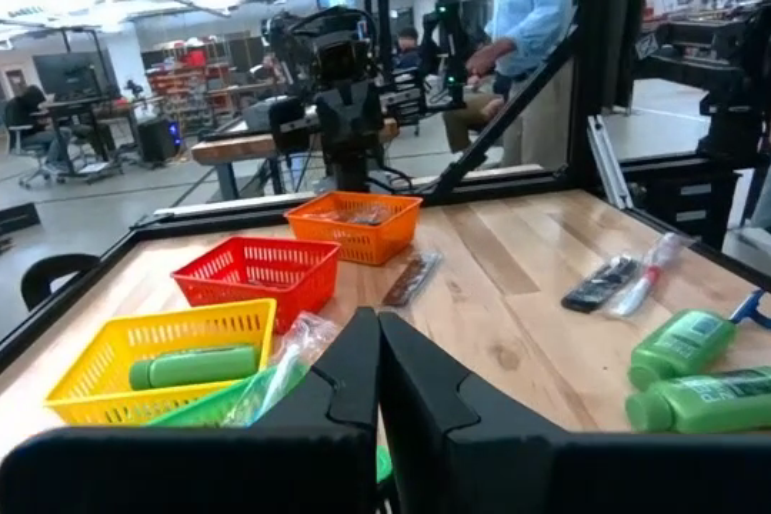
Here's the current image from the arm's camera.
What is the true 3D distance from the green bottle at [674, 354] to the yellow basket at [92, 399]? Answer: 43.4 cm.
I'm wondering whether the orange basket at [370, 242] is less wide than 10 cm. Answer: No.
